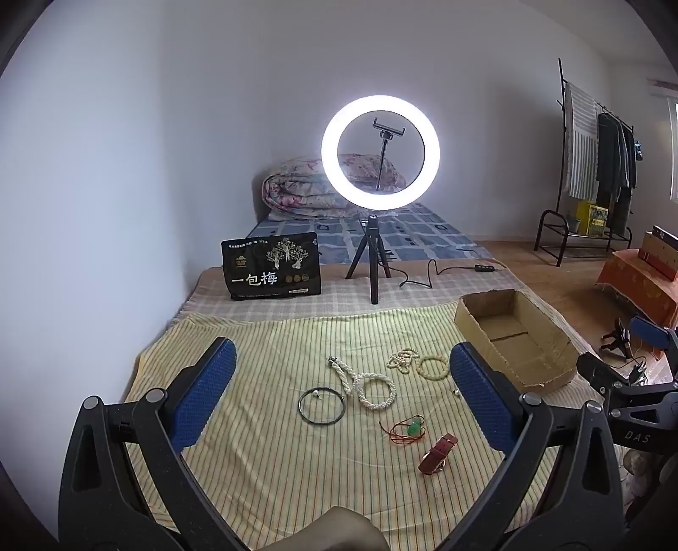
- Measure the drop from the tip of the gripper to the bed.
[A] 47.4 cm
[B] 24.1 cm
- B
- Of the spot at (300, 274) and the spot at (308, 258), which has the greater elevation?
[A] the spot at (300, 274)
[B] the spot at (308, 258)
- B
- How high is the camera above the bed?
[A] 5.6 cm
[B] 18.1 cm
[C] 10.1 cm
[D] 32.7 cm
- D
